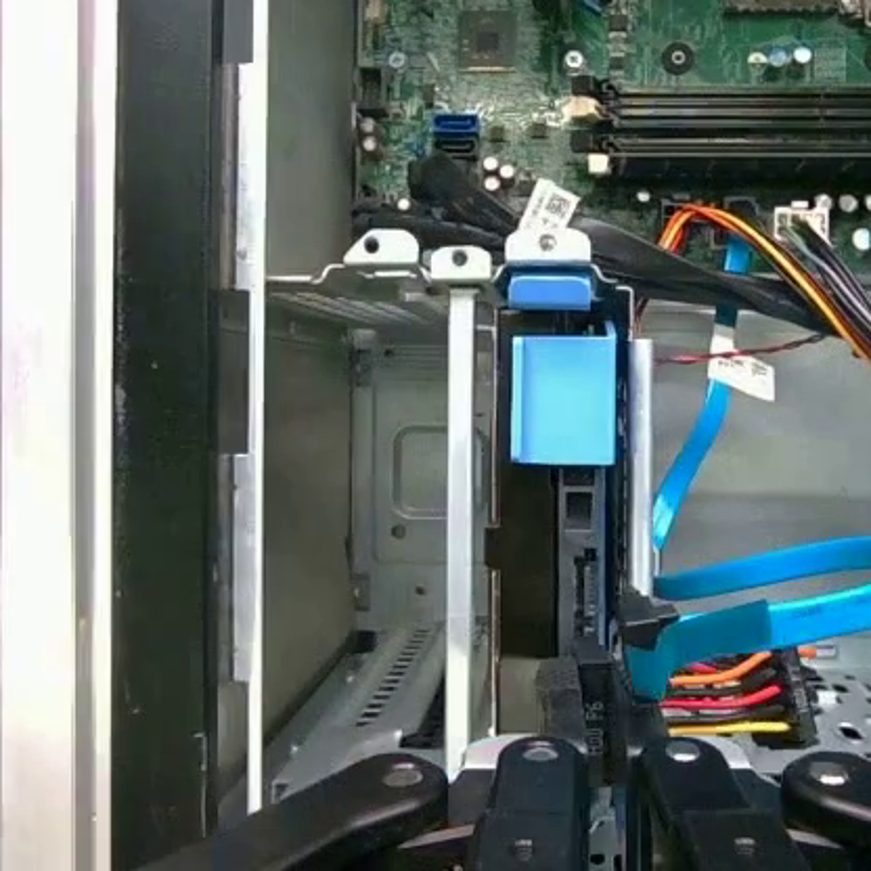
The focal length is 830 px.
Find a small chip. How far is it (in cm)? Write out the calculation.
Position in the image: (486, 49)
Endpoints: (486, 11), (486, 70)
Size in pixels = 70 − 11 = 59 px
Real size ≈ 2.2 cm
Distance = focal length × real size ÷ size in pixels = 830 × 2.2 ÷ 59 = 30.9 cm
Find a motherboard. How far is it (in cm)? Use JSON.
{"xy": [643, 38], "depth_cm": 30.9}
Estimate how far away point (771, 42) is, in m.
0.307
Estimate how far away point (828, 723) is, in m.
0.268
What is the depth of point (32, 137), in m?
0.338
